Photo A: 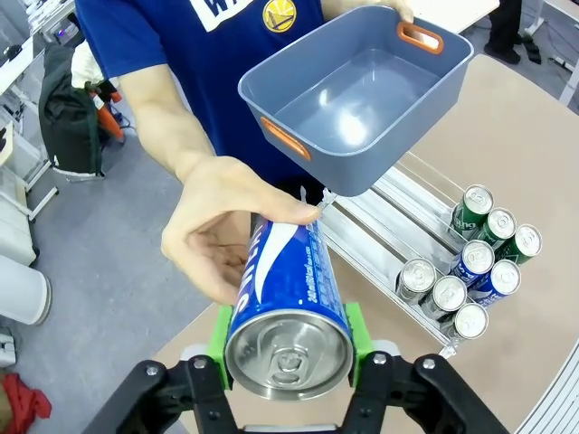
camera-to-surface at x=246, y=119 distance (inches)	23.0
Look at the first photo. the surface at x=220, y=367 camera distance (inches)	4.3
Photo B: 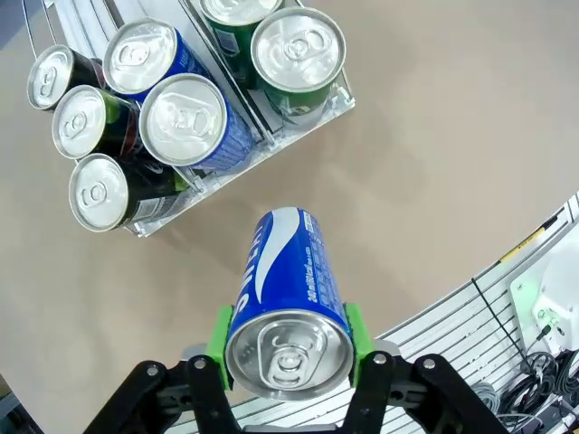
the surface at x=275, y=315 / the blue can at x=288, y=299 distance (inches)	0.3
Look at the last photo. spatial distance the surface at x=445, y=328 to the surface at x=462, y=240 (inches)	8.7
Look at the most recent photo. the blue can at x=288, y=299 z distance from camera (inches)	4.5
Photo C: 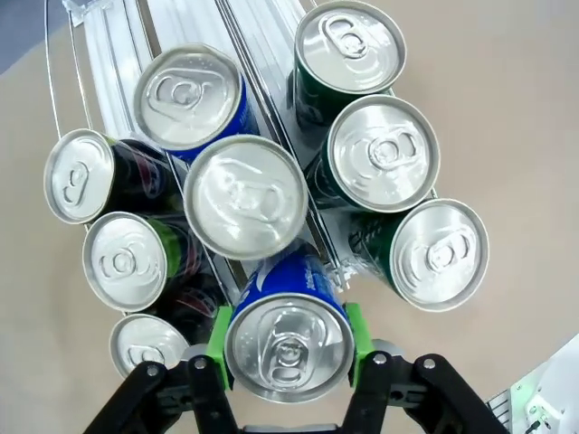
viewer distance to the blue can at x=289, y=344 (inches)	4.4
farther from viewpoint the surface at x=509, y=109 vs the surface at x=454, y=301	surface at x=509, y=109
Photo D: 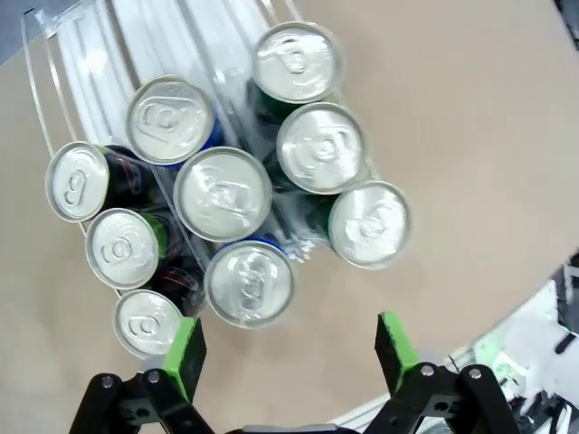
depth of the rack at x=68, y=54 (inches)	10.6
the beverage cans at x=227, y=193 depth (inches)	6.8
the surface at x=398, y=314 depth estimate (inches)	13.7
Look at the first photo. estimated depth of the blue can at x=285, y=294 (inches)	4.9
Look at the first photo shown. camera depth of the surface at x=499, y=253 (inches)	18.1
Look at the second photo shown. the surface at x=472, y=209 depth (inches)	12.3
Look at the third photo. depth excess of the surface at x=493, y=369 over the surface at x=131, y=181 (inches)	4.6
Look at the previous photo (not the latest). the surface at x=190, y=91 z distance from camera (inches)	5.2
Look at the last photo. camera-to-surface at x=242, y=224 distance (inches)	6.9
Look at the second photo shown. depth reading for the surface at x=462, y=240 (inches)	12.4
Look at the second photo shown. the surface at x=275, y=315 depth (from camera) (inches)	4.3
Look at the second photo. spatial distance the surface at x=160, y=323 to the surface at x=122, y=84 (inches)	10.3
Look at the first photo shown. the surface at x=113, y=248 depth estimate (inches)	70.3
